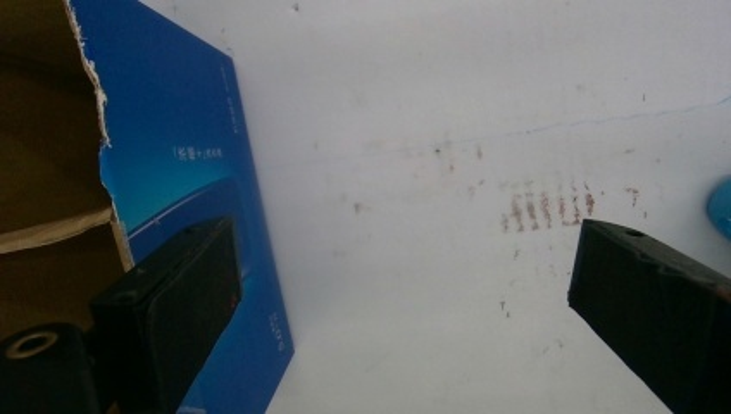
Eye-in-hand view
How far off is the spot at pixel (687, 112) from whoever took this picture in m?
It's roughly 0.273 metres from the lens.

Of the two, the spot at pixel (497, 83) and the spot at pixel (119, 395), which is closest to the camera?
That's the spot at pixel (119, 395).

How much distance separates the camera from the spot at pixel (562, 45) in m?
I'd estimate 0.270 metres.

